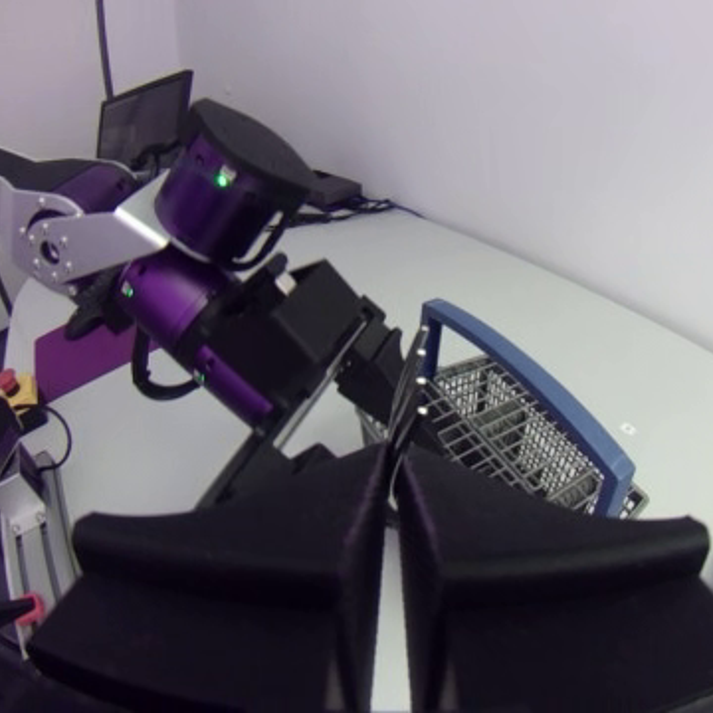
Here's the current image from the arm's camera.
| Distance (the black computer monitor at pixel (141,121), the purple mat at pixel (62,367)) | 26 inches |
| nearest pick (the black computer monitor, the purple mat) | The purple mat |
